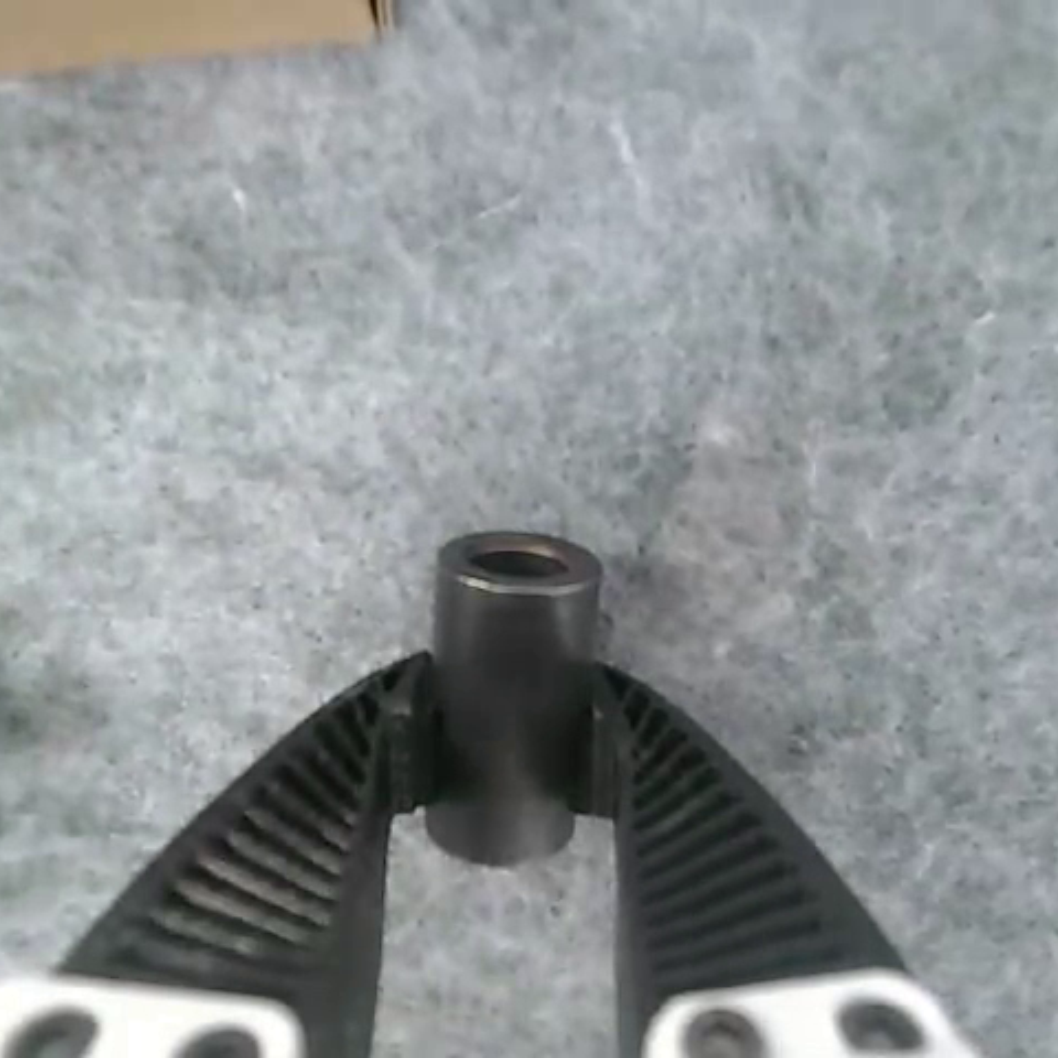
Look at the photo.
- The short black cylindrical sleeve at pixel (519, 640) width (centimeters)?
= 1.8
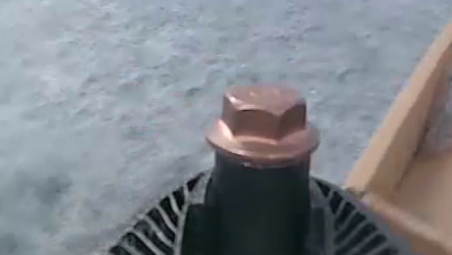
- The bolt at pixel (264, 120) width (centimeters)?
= 1.9
